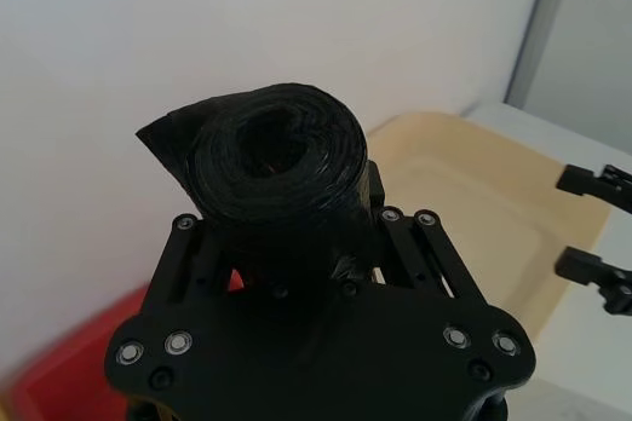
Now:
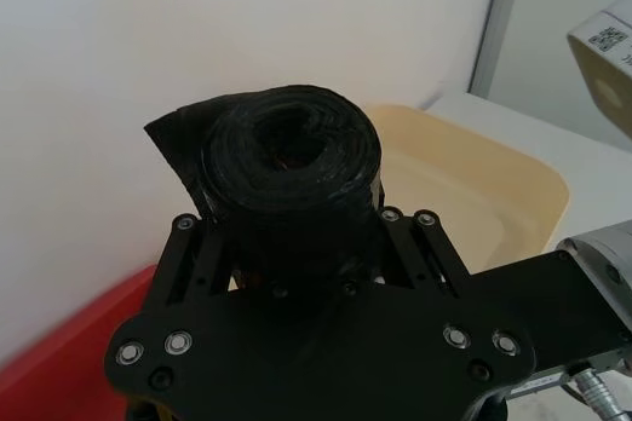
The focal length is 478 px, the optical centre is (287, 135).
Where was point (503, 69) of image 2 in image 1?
[540, 82]
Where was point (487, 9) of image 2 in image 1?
[527, 21]
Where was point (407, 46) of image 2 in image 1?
[448, 54]
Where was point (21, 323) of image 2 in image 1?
[83, 296]
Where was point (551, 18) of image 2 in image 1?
[593, 33]
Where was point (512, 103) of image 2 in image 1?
[549, 116]
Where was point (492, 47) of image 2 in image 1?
[530, 60]
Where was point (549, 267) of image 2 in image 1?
moved
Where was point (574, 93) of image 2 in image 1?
[614, 109]
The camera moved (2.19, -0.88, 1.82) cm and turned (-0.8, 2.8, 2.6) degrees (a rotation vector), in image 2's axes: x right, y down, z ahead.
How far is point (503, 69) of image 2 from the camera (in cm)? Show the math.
In image 1: (540, 82)
Lens distortion: small
With the camera's turn undone = (540, 82) rotated by (0.8, -2.8, -2.6) degrees = (509, 66)
Shift in x = 509 - 503 = 6 px, too small to triangulate
Depth ≈ 89.4 cm
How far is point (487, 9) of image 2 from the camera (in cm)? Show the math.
In image 1: (527, 21)
Lens distortion: small
With the camera's turn undone = (527, 21) rotated by (0.8, -2.8, -2.6) degrees = (494, 7)
Shift in x = 494 - 487 = 7 px, too small to triangulate
Depth ≈ 85.2 cm
